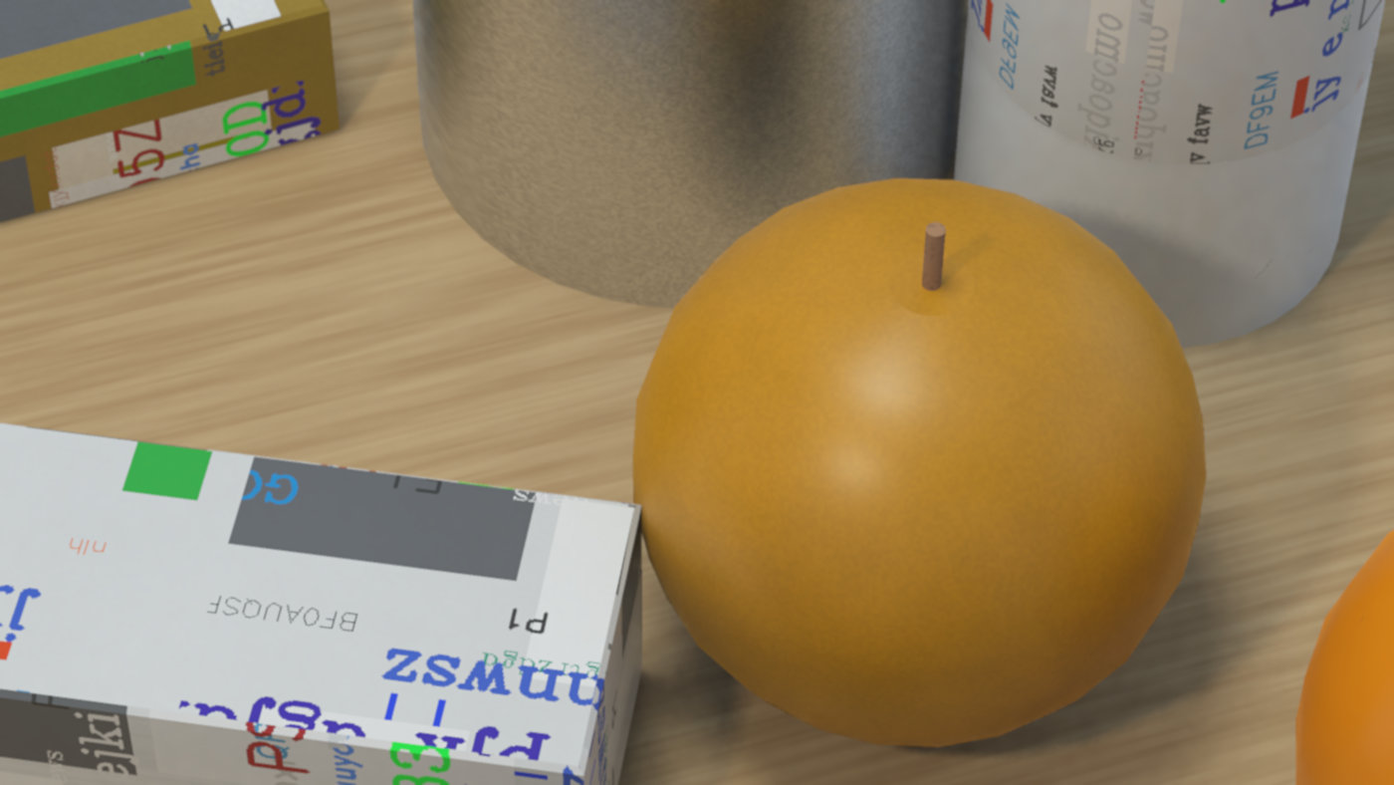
In terms of distance from the camera, does the spot at pixel [834, 690] exceed the spot at pixel [1268, 307]? Reply YES or NO.
NO
Estimate the distance from the camera to the spot at pixel [322, 468]. Reply in plain English.
Along the camera's viewing axis, the spot at pixel [322, 468] is 20.7 in out.
What's the camera's distance to the spot at pixel [1181, 249]? Reply in plain English.
The estimated depth of the spot at pixel [1181, 249] from the camera is 22.7 in.
the depth at the spot at pixel [939, 170]? Reply in plain English.
From where the picture was taken, the spot at pixel [939, 170] is about 24.0 in away.
Tell me the distance from the viewpoint to the spot at pixel [1092, 150]. Reply in plain English.
Measured from the camera, the spot at pixel [1092, 150] is 22.2 in away.
Quick one: depth of the spot at pixel [1039, 23]? Reply in plain English.
The z-distance from the camera to the spot at pixel [1039, 23] is 21.8 in.
